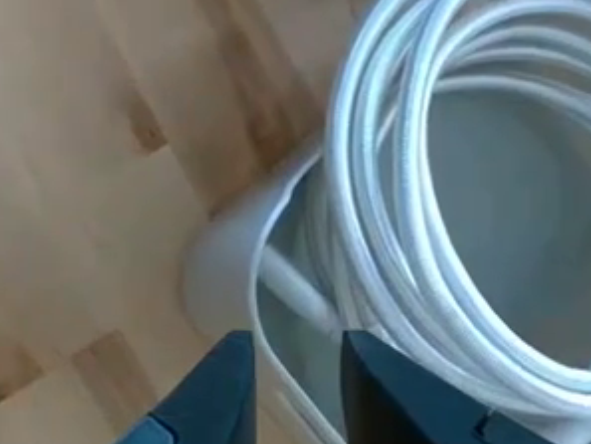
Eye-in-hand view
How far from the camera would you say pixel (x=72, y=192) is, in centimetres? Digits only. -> 19.4
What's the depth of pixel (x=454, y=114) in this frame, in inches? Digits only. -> 9.8
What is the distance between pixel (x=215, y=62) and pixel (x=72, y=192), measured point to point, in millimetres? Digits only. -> 64
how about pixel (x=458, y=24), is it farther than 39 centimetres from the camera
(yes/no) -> no
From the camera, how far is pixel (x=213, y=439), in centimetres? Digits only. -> 6.7
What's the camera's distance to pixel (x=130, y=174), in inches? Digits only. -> 8.0
